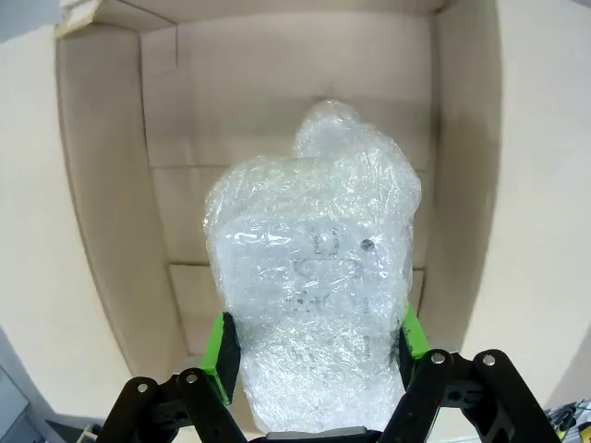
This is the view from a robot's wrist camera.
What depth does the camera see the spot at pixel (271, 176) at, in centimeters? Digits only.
12

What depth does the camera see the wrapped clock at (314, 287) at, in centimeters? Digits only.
12

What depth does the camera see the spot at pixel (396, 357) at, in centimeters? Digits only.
13

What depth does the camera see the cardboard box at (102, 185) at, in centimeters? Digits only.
21

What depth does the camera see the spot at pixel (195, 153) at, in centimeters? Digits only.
27

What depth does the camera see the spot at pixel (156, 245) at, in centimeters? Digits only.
29

